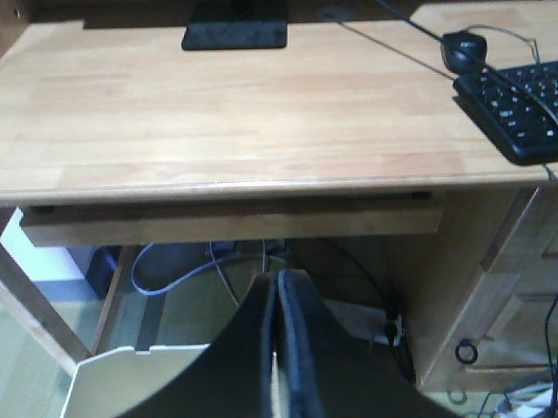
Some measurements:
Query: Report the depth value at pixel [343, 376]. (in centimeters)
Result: Around 6.8cm.
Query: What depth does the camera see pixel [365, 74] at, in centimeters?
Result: Around 64.1cm.
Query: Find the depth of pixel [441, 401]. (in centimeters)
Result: Around 103.2cm.
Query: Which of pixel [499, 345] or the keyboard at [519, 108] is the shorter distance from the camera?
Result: The keyboard at [519, 108].
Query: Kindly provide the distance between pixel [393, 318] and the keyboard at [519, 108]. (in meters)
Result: Around 0.763m.
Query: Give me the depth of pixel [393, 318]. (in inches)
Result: Around 45.1in.
